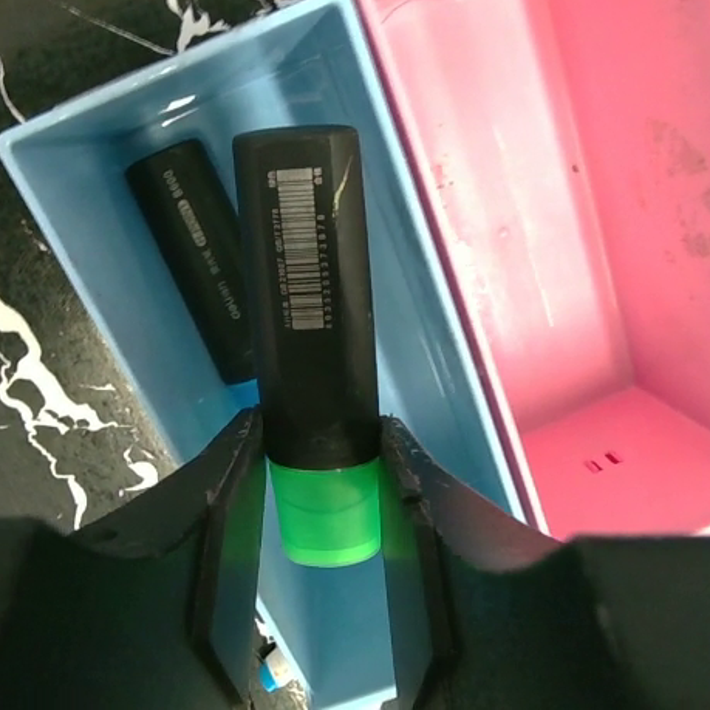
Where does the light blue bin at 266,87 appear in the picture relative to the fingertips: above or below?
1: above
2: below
1: above

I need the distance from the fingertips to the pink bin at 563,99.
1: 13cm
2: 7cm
1: 13cm

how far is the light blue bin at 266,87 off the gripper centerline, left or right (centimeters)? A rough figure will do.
left by 2cm

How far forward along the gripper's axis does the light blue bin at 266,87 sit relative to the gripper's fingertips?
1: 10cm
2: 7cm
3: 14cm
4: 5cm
1: 10cm

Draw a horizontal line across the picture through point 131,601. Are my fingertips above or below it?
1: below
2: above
2: above

